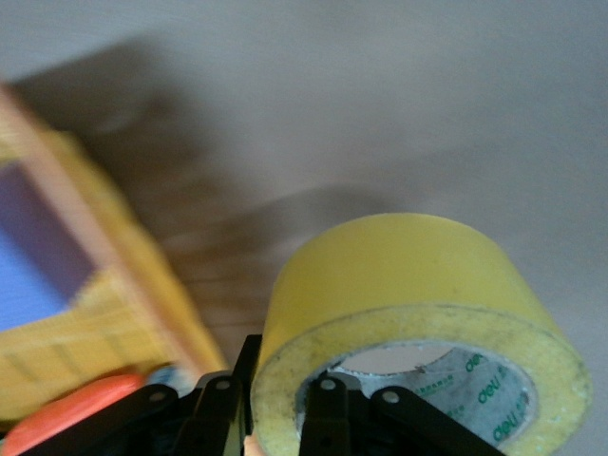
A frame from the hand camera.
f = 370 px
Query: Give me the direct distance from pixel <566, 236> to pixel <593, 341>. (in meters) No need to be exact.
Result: 0.09
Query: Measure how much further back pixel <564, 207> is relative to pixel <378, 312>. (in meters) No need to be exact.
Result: 0.10
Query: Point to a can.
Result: Not found
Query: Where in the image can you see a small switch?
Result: Small switch not found
